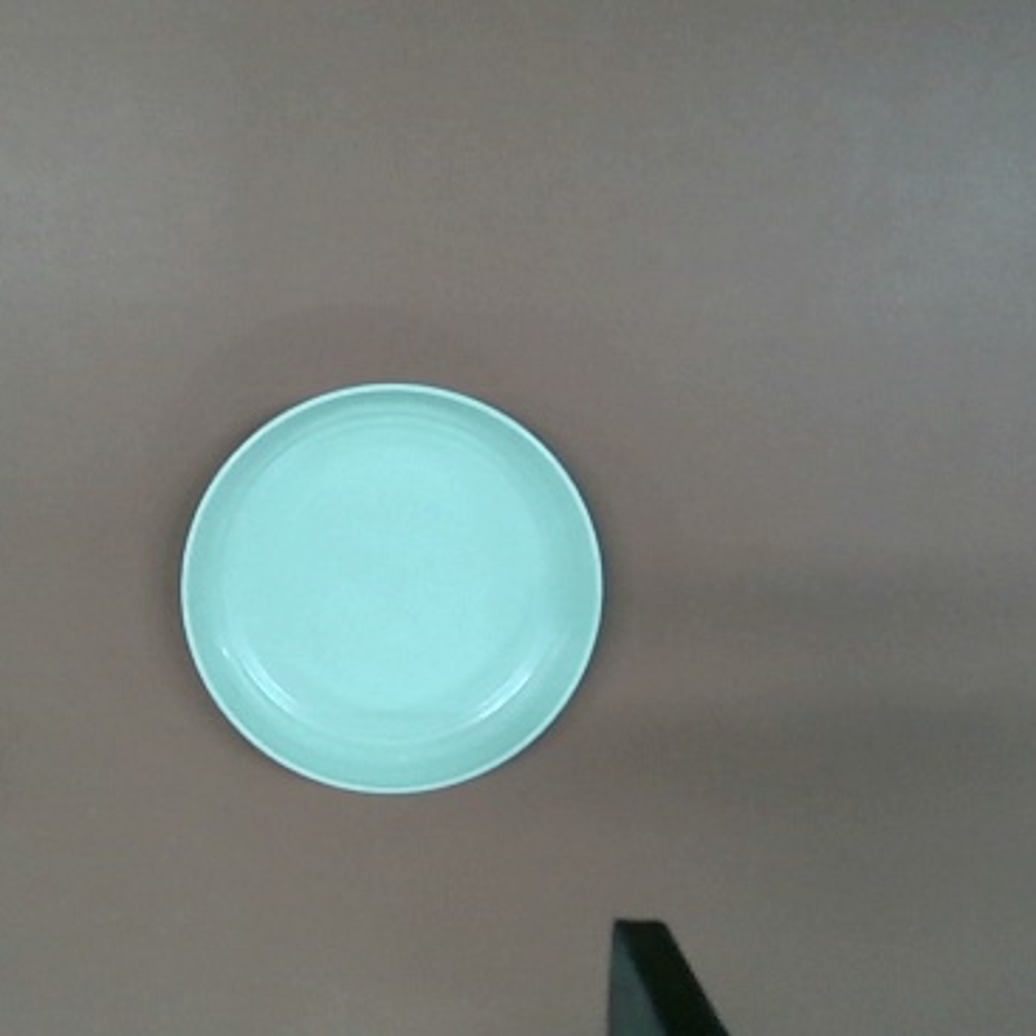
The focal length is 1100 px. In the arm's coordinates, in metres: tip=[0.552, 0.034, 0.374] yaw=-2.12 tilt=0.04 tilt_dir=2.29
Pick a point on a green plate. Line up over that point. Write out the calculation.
Green plate: pixel (390, 591)
Spot straight below the gripper: (351, 549)
Gap right in the image ≈ 0.019 m
Gap up in the image ≈ -0.021 m
Image right, in the arm's axes = (cos(yaw), sin(yaw)) = (cos(-2.12), sin(-2.12)) = (-0.522, -0.853)
Image up, in the arm's axes = (-sin(yaw), cos(yaw)) = (0.853, -0.522)
Move = gap right × image right + gap up × image up = 0.019 × (-0.522, -0.853) + (-0.021) × (0.853, -0.522) = (-0.028, -0.005) m
New position = tip + move = (0.552, 0.034) + (-0.028, -0.005) = (0.524, 0.029) m
Distance to move = √((-0.028)² + (-0.005)²) = 0.028 m
Lined up before the move (within 0.02 m)? 0.028 ≥ 0.02, so no
